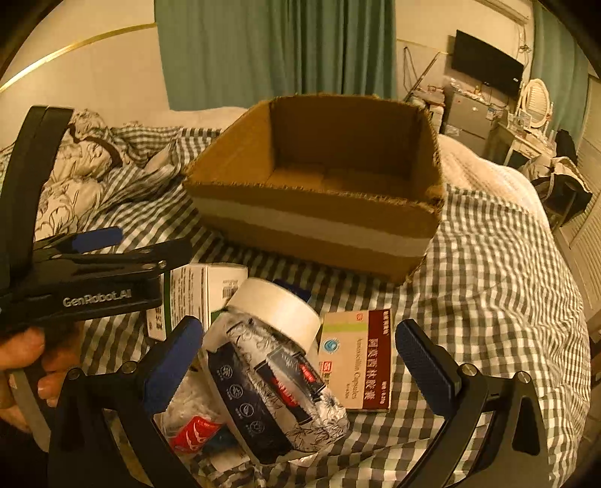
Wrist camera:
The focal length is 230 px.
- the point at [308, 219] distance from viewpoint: 21 cm
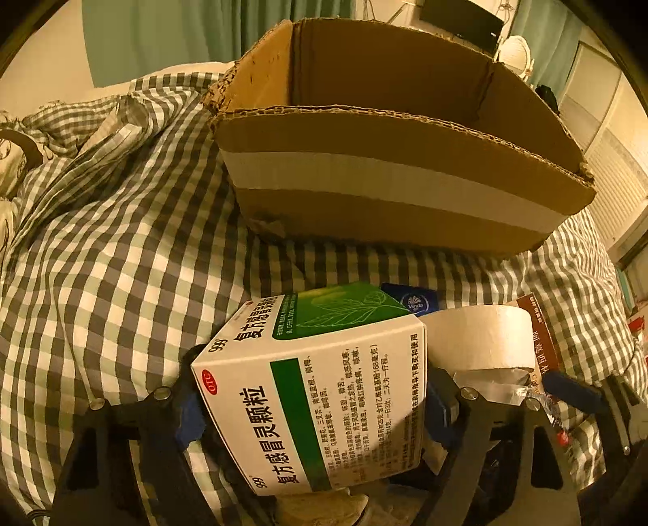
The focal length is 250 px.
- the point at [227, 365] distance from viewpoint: 7 cm
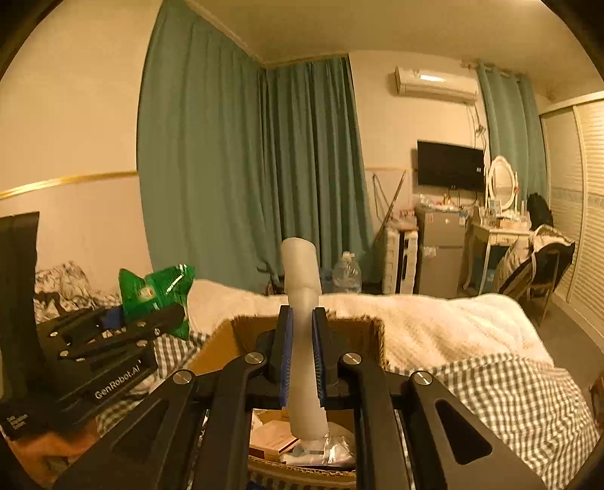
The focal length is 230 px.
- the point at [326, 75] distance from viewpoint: 187 cm
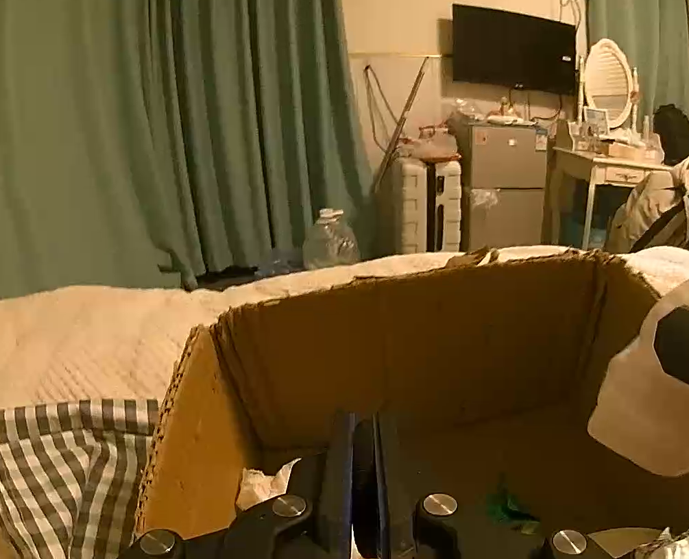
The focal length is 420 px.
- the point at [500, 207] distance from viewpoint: 184 cm
